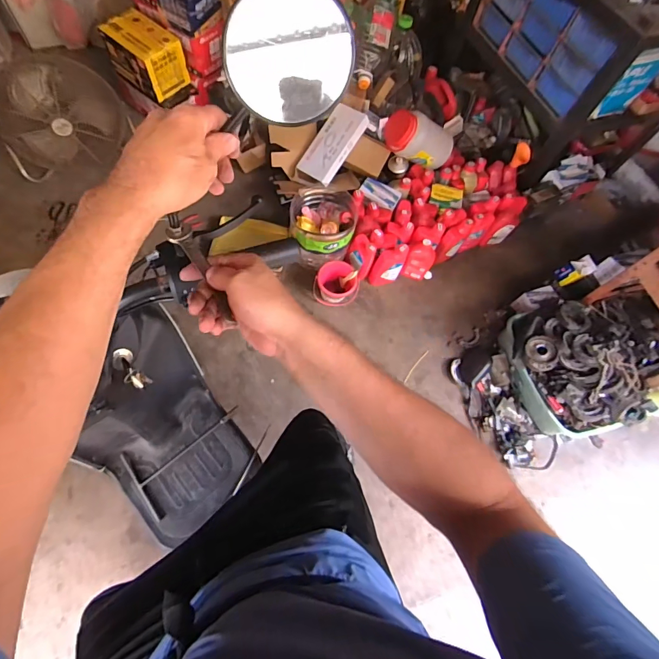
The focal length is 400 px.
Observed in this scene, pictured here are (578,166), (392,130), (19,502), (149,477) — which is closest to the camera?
(19,502)

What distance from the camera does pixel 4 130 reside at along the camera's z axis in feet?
4.971

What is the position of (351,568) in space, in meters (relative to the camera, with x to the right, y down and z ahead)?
(0.024, 0.286, 0.531)

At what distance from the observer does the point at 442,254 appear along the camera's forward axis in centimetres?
174.0

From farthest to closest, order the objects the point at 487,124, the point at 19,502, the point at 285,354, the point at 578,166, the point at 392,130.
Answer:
the point at 487,124 > the point at 578,166 > the point at 392,130 > the point at 285,354 > the point at 19,502

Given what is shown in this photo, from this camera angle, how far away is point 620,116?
1.778 metres

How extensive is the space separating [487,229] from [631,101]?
2.599 ft

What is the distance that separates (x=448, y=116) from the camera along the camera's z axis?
187.1 centimetres

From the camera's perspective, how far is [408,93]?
164.7cm

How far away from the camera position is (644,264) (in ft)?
4.463

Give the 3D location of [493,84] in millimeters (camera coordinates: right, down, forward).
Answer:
(956, -1447, 2229)

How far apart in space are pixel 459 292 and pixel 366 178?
662 millimetres

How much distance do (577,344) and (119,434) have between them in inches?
58.13

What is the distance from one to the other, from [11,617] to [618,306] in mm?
2114

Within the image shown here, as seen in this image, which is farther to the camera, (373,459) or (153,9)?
(153,9)

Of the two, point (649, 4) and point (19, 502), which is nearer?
point (19, 502)

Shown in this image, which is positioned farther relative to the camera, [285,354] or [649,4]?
[649,4]

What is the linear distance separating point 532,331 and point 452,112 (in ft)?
3.669

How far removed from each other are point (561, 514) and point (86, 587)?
5.529ft

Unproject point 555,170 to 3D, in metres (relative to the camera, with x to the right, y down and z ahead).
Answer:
(1.074, -0.776, 1.884)

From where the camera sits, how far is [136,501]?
1.067 meters

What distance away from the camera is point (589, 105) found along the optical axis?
4.777 feet

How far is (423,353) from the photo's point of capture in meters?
1.683
